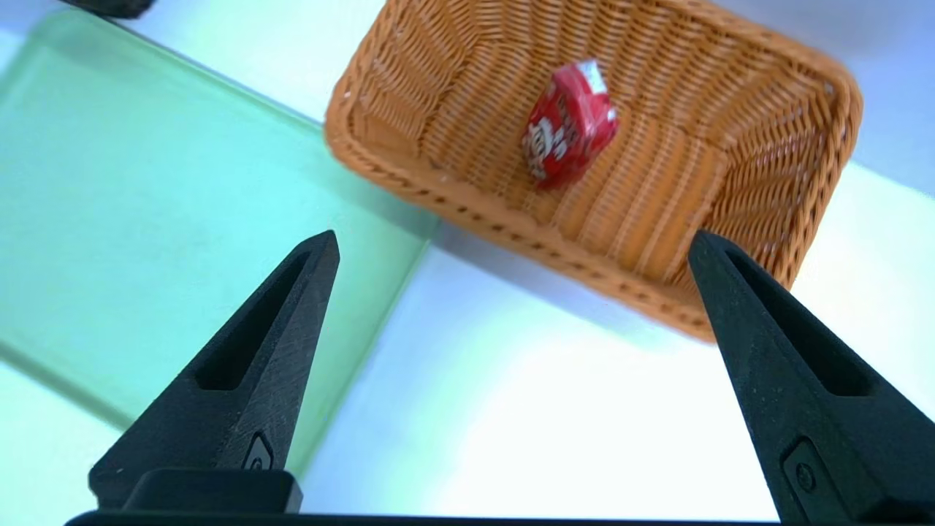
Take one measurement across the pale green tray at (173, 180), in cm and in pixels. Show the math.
True span ≈ 27.3 cm
Edge pixels: (89, 410), (248, 92)
Span in the image = √((248 − 89)² + (410 − 92)²) = 356 px
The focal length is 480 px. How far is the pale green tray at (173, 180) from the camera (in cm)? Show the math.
Depth = focal length × true span / span in the image = 480 × 27.3 / 356 = 36.8 cm
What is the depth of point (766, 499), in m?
0.332
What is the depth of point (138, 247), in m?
0.371
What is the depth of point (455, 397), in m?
0.349
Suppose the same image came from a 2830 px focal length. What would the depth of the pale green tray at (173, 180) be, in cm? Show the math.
Depth = focal length × true span / span in the image = 2830 × 27.3 / 356 = 217.0 cm
